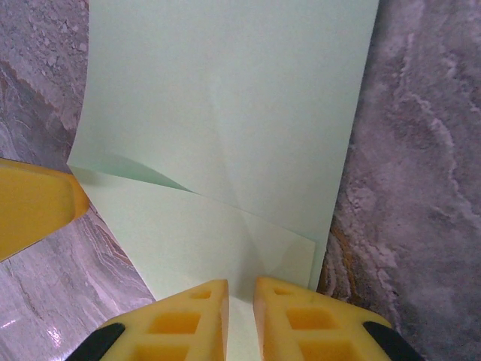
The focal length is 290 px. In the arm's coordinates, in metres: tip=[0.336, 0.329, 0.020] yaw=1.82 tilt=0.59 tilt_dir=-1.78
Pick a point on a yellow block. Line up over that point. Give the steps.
Yellow block: at (42, 199)
Where the gripper would land: (247, 289)
Gap right in the image ≈ -0.056 m
Gap up in the image ≈ 0.030 m
Image right, in the arm's axes = (cos(yaw), sin(yaw)) = (cos(1.82), sin(1.82)) = (-0.247, 0.969)
Image up, in the arm's axes = (-sin(yaw), cos(yaw)) = (-0.969, -0.247)
Move = gap right × image right + gap up × image up = -0.056 × (-0.247, 0.969) + 0.030 × (-0.969, -0.247) = (-0.015, -0.062) m
New position = tip + move = (0.336, 0.329) + (-0.015, -0.062) = (0.321, 0.267) m
Distance to move = √((-0.015)² + (-0.062)²) = 0.064 m
Lined up before the move (within 0.02 m)? 0.064 ≥ 0.02, so no
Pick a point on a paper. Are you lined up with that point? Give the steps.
Paper: at (219, 103)
Where the gripper would land: (247, 289)
Gap right in the image ≈ -0.007 m
Gap up in the image ≈ 0.058 m
Image right, in the arm's axes = (cos(yaw), sin(yaw)) = (cos(1.82), sin(1.82)) = (-0.247, 0.969)
Image up, in the arm's axes = (-sin(yaw), cos(yaw)) = (-0.969, -0.247)
Move = gap right × image right + gap up × image up = -0.007 × (-0.247, 0.969) + 0.058 × (-0.969, -0.247) = (-0.054, -0.021) m
New position = tip + move = (0.336, 0.329) + (-0.054, -0.021) = (0.282, 0.308) m
Distance to move = √((-0.054)² + (-0.021)²) = 0.058 m
Lined up (within 0.02 m)? 0.058 ≥ 0.02, so no
